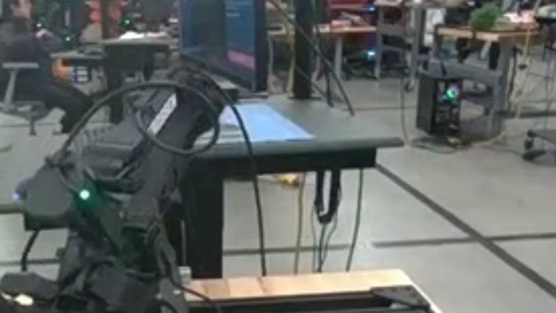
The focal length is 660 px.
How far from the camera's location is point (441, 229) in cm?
364.8

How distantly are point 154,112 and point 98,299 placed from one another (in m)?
0.248

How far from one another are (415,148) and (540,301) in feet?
8.112

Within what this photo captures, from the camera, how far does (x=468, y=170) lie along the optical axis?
15.397 ft

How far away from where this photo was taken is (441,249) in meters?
3.368

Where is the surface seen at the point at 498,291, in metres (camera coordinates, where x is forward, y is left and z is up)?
(2.951, -0.914, -0.583)

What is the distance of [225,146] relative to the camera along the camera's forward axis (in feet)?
4.189

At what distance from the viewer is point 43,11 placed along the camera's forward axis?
4.642 meters

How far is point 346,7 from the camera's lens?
5631 mm

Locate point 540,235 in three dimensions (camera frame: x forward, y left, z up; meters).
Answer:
(3.582, -1.296, -0.412)

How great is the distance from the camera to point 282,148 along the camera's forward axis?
129.9 centimetres

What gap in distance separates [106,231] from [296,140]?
2.247 ft

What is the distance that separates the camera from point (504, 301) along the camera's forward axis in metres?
2.870

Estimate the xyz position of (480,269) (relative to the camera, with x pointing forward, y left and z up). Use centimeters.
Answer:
(317.4, -90.1, -52.6)

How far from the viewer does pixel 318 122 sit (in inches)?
58.74

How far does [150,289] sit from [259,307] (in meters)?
0.221
